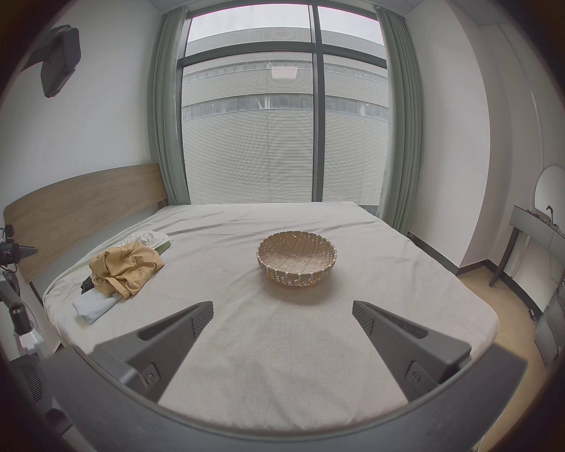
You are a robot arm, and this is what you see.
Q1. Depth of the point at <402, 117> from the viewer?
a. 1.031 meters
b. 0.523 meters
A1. a. 1.031 meters

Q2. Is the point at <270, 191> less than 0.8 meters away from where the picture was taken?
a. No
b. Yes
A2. a. No

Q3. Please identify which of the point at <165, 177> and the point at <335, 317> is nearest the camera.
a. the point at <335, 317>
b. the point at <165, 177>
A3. a. the point at <335, 317>

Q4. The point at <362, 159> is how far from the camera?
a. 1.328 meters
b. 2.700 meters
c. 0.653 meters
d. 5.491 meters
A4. a. 1.328 meters

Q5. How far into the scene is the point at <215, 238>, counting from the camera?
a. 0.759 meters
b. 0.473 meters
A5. a. 0.759 meters

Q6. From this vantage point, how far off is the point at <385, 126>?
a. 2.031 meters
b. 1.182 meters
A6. b. 1.182 meters

